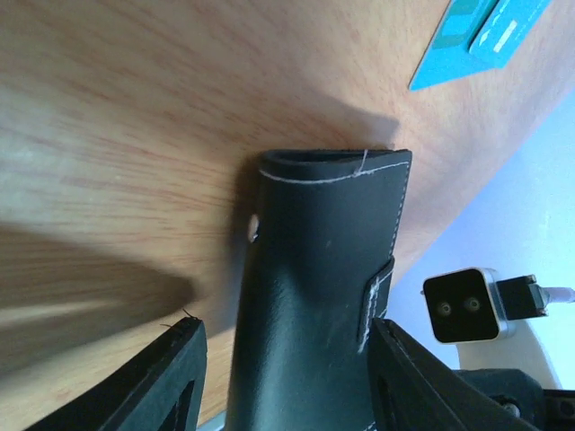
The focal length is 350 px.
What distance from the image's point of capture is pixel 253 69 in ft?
0.20

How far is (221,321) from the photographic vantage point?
0.13m

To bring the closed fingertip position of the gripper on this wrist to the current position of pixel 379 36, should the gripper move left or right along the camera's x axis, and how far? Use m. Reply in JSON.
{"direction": "right", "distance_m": 0.021}

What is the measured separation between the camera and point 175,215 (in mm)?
72

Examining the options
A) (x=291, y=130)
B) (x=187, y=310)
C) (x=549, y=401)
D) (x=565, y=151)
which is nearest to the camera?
(x=291, y=130)

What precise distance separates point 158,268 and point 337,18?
65 mm

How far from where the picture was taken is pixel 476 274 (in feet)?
0.67

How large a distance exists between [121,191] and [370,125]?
7.6 centimetres

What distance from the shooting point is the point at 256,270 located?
8.0 cm

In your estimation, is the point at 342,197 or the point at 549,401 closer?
the point at 342,197

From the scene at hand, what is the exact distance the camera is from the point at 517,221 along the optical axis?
1.613 ft

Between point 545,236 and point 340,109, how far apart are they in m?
0.52

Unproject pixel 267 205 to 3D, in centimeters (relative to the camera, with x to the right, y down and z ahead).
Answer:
(-0.4, -0.2, 7.7)

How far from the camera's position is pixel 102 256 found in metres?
0.07

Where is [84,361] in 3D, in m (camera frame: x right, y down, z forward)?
(-0.049, 0.036, 0.085)

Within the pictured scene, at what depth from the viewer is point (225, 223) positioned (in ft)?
0.29

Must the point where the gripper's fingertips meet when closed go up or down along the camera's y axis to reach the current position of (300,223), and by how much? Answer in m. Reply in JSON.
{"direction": "up", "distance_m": 0.032}

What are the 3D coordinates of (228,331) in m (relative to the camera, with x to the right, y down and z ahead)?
(-0.023, 0.049, 0.145)

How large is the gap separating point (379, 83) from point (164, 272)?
7.4 cm

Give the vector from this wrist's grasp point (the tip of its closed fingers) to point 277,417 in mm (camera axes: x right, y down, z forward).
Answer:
(-3, 22, 0)

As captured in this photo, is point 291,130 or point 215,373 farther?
point 215,373

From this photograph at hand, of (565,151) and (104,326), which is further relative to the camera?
(565,151)

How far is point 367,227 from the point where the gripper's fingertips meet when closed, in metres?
0.04

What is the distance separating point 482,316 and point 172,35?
21.4 cm

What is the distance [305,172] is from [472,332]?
7.24 inches

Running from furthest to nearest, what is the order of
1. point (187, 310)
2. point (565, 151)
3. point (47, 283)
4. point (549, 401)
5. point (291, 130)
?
point (565, 151), point (549, 401), point (187, 310), point (291, 130), point (47, 283)

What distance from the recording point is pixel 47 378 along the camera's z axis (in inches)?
3.12
